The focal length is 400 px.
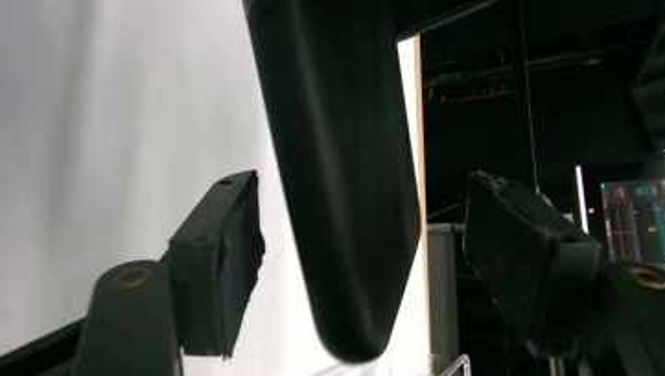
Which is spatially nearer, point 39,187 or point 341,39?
point 341,39

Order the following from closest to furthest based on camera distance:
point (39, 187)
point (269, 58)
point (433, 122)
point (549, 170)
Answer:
point (269, 58), point (39, 187), point (549, 170), point (433, 122)

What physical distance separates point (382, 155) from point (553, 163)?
184.1 centimetres

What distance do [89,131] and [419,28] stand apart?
0.118 metres

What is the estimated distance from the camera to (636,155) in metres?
1.477

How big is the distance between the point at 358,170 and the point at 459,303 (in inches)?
71.55

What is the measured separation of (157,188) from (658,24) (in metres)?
1.857

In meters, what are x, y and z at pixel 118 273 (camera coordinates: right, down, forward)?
(-0.034, 0.013, 0.063)

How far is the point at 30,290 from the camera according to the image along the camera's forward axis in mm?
120

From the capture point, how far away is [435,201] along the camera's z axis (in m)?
1.911

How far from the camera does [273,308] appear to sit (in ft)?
0.726

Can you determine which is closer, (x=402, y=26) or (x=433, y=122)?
(x=402, y=26)

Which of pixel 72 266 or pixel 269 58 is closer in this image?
pixel 269 58

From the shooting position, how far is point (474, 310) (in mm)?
1721

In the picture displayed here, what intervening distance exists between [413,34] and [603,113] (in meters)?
1.903

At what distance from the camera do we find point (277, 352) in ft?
0.727

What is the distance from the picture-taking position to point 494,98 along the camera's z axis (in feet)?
6.242

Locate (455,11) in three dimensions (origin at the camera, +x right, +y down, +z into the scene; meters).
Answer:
(0.038, -0.054, 0.120)

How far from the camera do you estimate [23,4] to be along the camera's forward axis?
123 mm

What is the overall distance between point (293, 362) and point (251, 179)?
0.176m

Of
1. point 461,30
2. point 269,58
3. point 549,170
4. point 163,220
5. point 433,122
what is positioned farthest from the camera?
point 433,122

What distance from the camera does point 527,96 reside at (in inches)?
42.60

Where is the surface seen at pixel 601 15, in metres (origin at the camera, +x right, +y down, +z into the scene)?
(0.952, -0.611, 1.392)
